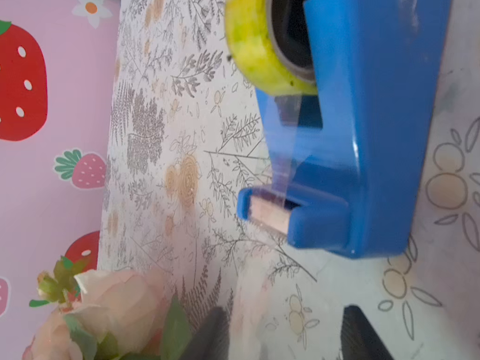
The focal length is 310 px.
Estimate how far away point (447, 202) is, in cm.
10.2
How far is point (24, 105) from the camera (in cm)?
53.6
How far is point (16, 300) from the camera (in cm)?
55.7
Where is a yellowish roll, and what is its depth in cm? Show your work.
Location: (253, 18)
Opposite edges: (225, 21), (304, 14)
Span in the image = sqrt((304 - 225)**2 + (21 - 14)**2) = 79 px
True span ~ 2.3 cm
Distance = focal length * true span / span in the image = 310 * 2.3 / 79 = 9.0 cm
